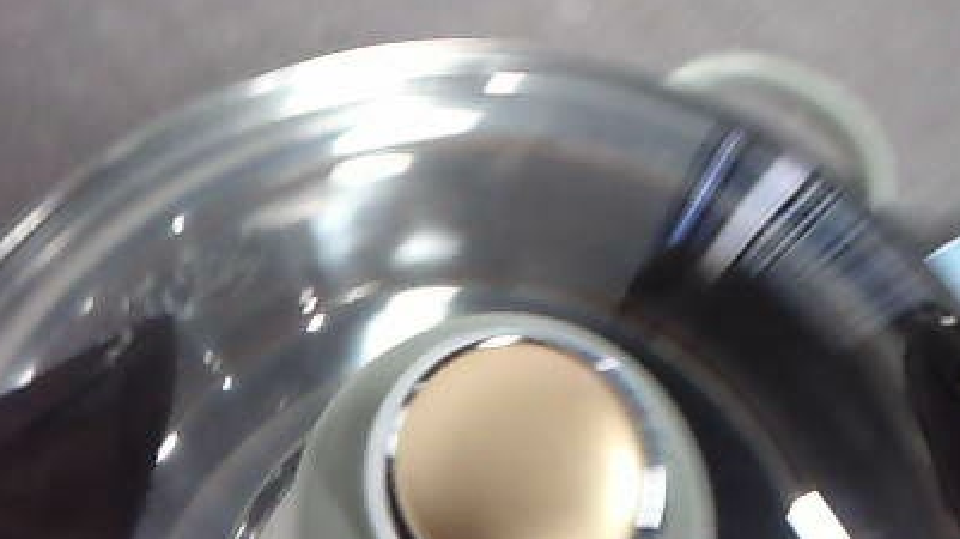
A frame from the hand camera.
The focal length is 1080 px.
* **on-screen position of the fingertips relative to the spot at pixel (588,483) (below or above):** Above.
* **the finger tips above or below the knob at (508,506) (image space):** Above.
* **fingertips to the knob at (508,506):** 4.7 centimetres.
